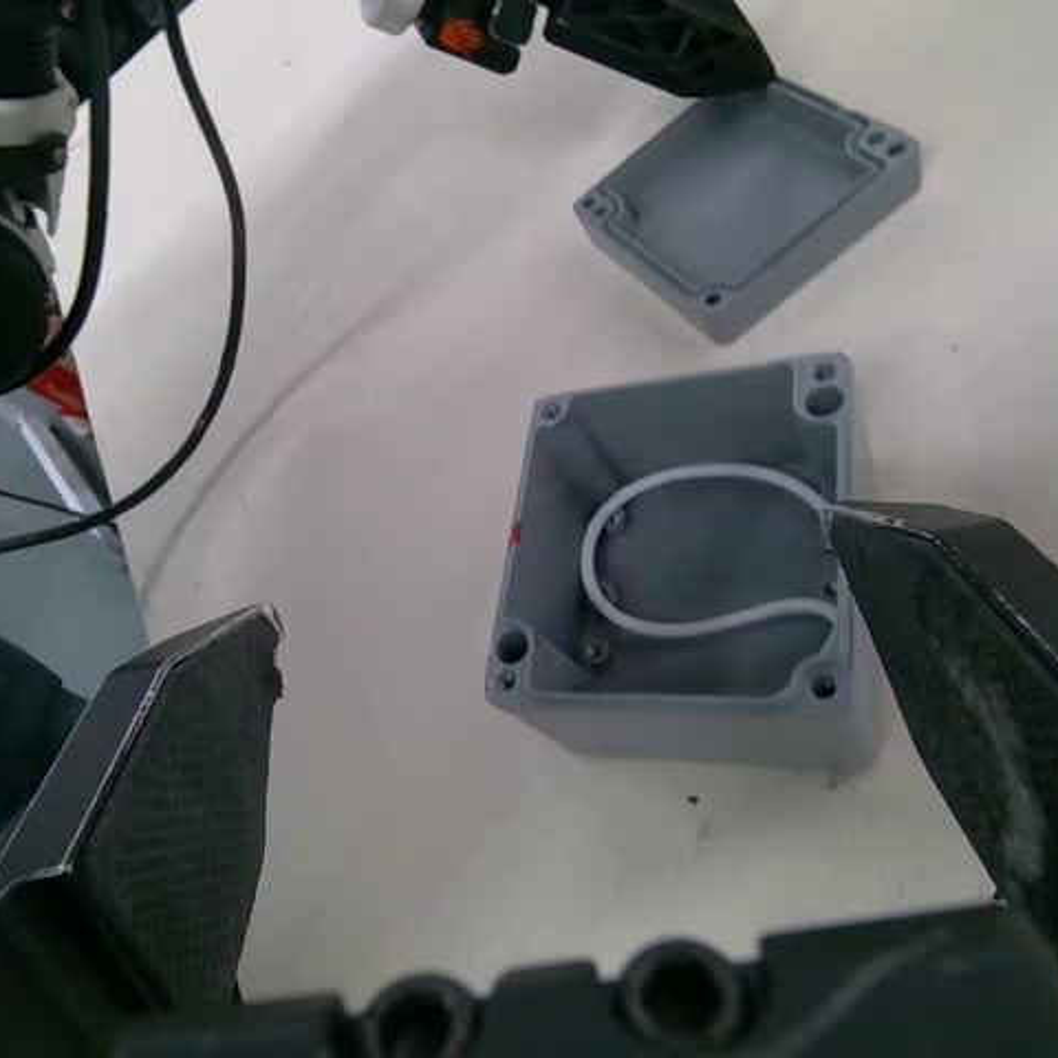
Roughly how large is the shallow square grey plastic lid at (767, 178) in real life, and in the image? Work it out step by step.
Physical size ≈ 7.7 cm
Endpoints: (642, 281), (849, 112)
Apparent size = sqrt((849 - 642)^2 + (281 - 112)^2) = 267 px
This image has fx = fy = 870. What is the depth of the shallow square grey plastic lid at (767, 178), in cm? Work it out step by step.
Distance from the camera = focal length * physical size / apparent size = 870 * 7.7 / 267 = 25.1 cm
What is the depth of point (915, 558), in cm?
8.2
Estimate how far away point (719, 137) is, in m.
0.282
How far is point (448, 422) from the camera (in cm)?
27.9
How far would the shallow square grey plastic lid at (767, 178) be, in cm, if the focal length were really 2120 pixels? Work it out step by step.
Distance from the camera = focal length * physical size / apparent size = 2120 * 7.7 / 267 = 61.1 cm
